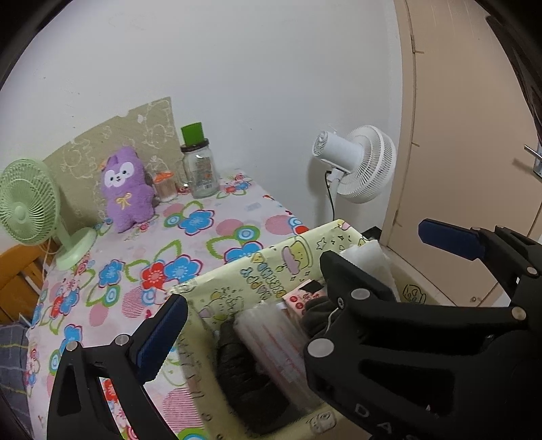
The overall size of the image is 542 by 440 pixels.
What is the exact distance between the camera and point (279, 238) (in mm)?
359

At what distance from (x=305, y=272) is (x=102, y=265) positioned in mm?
425

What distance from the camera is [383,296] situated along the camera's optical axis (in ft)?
0.21

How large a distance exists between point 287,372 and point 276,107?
2.279 feet

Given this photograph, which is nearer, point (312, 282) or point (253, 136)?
point (312, 282)

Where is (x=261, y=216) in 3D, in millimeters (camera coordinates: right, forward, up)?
(-24, 417, 39)

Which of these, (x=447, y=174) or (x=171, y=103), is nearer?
(x=171, y=103)

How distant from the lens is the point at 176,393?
0.551 feet

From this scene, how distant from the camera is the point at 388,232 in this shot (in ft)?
4.05

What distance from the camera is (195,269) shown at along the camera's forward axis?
1.044 feet

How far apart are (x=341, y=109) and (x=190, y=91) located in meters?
0.57

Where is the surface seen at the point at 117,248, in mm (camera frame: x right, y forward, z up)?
(-358, 383, -27)

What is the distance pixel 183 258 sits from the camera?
0.34 m

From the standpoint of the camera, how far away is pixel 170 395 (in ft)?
0.54

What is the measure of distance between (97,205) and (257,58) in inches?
26.23

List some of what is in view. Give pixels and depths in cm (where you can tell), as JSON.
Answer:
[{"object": "green cap", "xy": [193, 134], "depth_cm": 41.4}, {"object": "white folded cloth", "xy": [369, 261], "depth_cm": 13.4}, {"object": "green desk fan", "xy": [30, 206]}, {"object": "clear plastic-wrapped roll", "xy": [271, 342]}, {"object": "yellow printed fabric bin", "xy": [271, 271], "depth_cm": 20.7}, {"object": "purple plush toy", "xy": [126, 190], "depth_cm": 40.7}]

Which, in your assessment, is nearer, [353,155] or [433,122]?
[353,155]

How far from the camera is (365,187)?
593 millimetres
